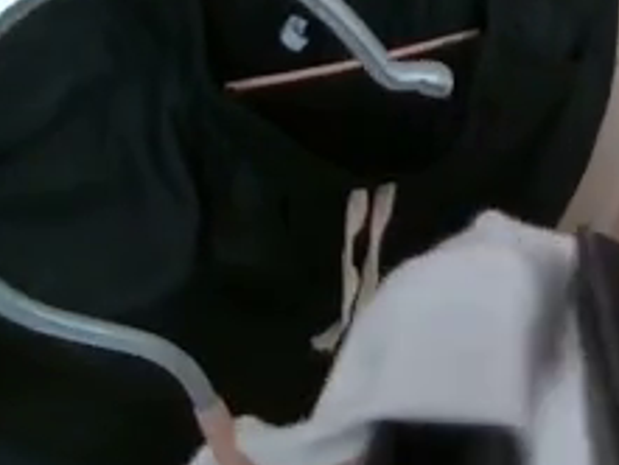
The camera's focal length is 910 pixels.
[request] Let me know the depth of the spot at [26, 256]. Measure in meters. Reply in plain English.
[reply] The z-distance from the camera to the spot at [26, 256] is 0.455 meters.
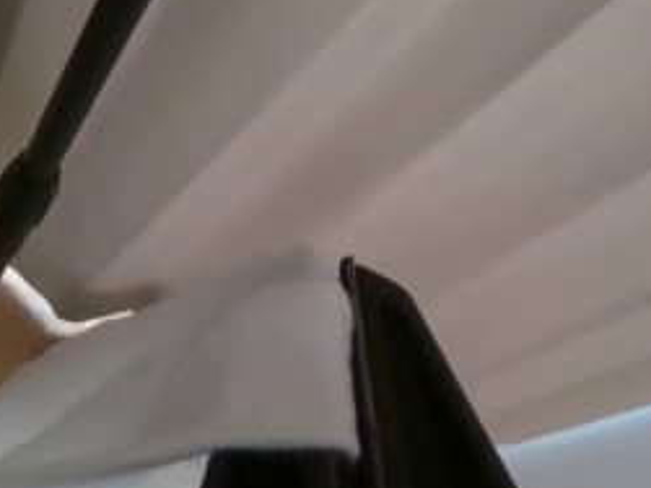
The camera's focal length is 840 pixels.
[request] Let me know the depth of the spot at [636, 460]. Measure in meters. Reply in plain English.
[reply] The z-distance from the camera to the spot at [636, 460] is 1.255 meters.
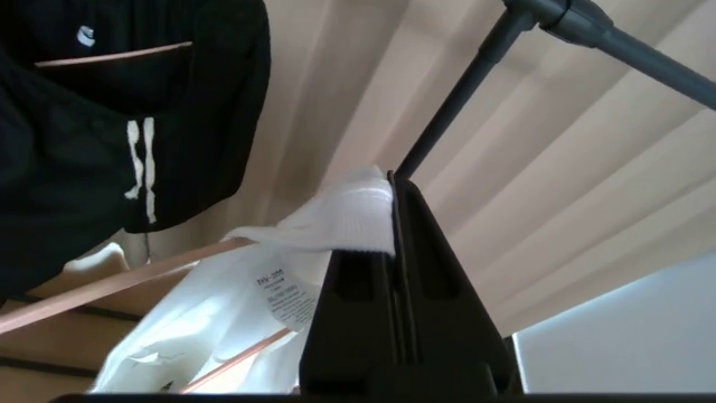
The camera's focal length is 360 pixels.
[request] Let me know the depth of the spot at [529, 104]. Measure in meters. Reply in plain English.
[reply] The z-distance from the camera to the spot at [529, 104] is 0.674 meters.
